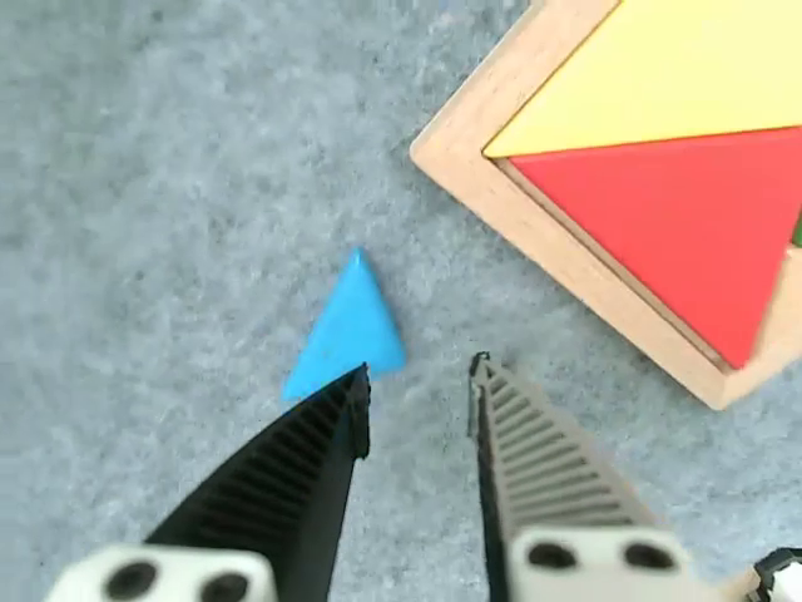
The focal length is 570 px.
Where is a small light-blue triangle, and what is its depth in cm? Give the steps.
Location: (350, 332)
Endpoints: (316, 321), (402, 365)
Apparent size = sqrt((402 - 316)**2 + (365 - 321)**2) = 97 px
Real size ~ 2.7 cm
Depth = focal length * real size / apparent size = 570 * 2.7 / 97 = 15.9 cm
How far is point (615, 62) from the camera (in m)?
0.108
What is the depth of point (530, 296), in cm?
14.7
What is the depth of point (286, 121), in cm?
11.6
